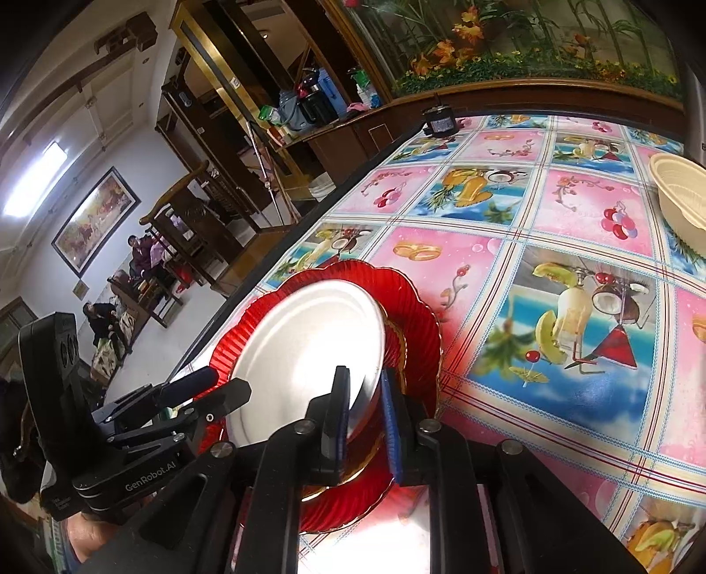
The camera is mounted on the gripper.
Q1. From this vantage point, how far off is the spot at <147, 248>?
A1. Approx. 287.7 cm.

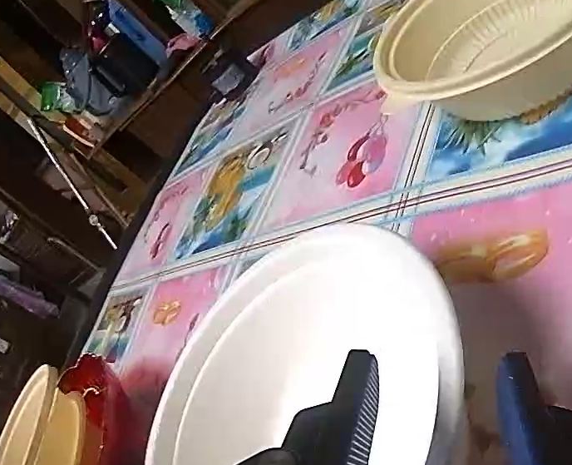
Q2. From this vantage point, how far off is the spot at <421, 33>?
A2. Approx. 29.0 cm.

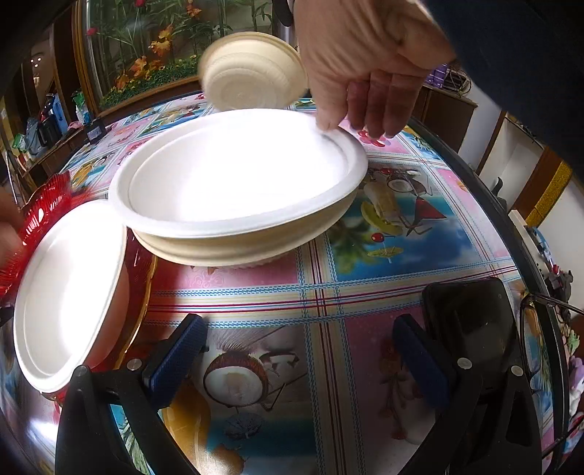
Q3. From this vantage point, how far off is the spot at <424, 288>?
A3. Approx. 12.6 cm.

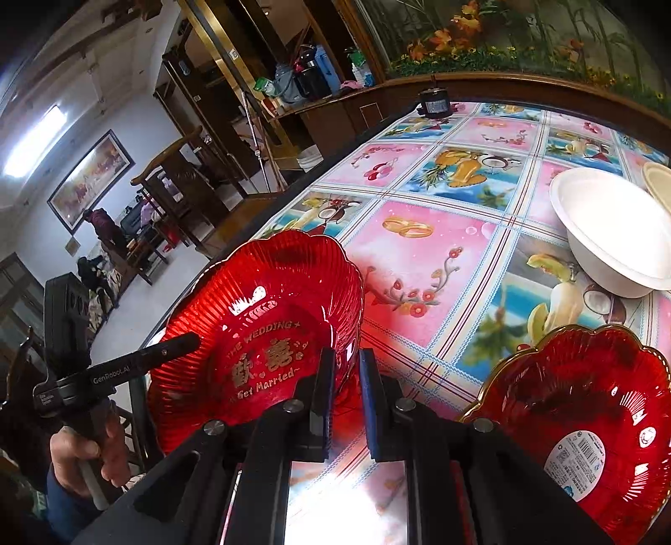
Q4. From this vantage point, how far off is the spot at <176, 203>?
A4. Approx. 248.6 cm.

